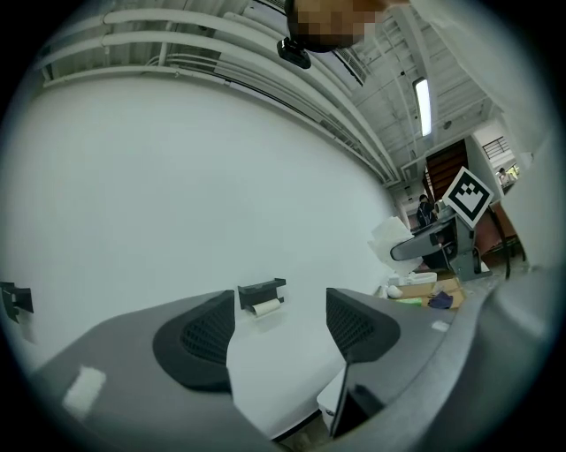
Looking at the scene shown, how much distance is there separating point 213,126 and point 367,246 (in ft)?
5.508

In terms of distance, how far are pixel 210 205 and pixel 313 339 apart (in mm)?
875

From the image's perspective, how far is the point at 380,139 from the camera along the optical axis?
6.427ft

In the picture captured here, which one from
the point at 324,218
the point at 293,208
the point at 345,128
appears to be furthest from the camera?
the point at 345,128

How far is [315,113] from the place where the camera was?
1306 mm

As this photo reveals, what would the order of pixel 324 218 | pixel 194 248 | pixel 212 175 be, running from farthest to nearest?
pixel 324 218 > pixel 212 175 > pixel 194 248

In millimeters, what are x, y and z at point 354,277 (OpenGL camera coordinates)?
(573, -434, -970)

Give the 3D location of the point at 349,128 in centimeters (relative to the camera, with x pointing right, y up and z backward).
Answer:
(86.2, 125.8, -141.4)

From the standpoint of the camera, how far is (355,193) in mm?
1486

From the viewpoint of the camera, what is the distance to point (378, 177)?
294.5 centimetres

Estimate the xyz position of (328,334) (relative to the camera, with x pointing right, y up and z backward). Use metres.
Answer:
(0.281, -0.689, -0.673)

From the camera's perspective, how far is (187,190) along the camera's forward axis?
47.6 cm

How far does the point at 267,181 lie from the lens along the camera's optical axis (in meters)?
0.741

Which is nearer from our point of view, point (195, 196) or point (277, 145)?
point (195, 196)

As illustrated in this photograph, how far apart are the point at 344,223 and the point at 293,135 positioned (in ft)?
3.021

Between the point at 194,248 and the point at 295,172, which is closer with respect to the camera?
the point at 194,248

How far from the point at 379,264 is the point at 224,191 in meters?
1.775

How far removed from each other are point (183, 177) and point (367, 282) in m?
1.566

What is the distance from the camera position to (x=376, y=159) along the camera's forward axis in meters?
2.087

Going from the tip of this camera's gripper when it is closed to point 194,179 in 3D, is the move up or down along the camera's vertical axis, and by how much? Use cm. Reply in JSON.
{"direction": "up", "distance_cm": 25.1}

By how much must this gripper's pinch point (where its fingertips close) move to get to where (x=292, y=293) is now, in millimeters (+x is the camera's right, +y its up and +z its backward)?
(35, -291, -509)

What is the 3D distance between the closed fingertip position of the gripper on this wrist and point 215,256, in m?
0.457

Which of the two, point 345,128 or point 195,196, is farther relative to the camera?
point 345,128

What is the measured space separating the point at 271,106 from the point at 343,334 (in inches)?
63.99

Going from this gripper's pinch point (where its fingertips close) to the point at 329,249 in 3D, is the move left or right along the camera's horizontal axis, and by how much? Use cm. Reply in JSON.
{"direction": "right", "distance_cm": 30.5}

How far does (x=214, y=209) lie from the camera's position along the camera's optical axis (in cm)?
52.4

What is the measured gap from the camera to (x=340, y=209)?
113.1 centimetres
